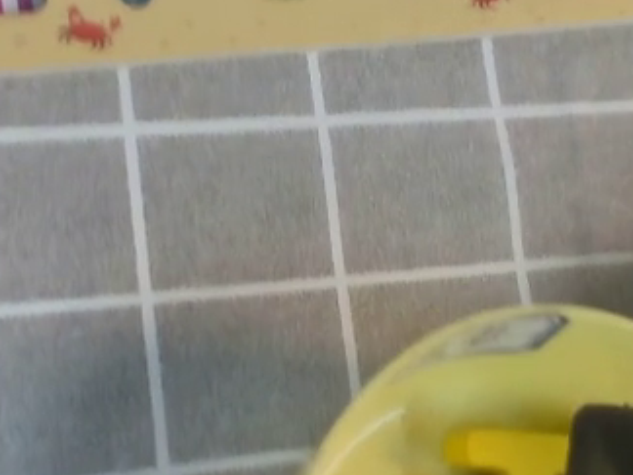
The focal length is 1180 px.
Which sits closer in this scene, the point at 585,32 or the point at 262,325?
the point at 262,325

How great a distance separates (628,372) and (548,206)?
0.185ft

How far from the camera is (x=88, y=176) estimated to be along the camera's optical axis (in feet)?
0.883

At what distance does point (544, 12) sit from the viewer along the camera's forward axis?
0.311 meters

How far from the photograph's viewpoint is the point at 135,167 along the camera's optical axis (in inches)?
10.75

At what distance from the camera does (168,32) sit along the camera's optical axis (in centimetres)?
27.6

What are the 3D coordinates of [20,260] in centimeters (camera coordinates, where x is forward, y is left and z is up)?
(26.0, 6.6, -0.5)

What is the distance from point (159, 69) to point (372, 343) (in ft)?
0.270

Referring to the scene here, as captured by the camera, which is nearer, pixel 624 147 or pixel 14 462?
pixel 14 462

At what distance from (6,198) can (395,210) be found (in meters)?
0.094

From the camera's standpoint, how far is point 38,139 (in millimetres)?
267

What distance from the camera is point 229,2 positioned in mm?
283

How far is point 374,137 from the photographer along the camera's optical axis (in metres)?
0.294

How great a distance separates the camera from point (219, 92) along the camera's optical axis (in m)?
0.283

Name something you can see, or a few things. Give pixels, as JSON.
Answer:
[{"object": "yellow bowl", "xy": [381, 409]}]

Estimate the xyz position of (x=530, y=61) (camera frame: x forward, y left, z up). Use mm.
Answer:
(312, -55, 45)

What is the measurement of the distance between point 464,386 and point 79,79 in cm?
11.4
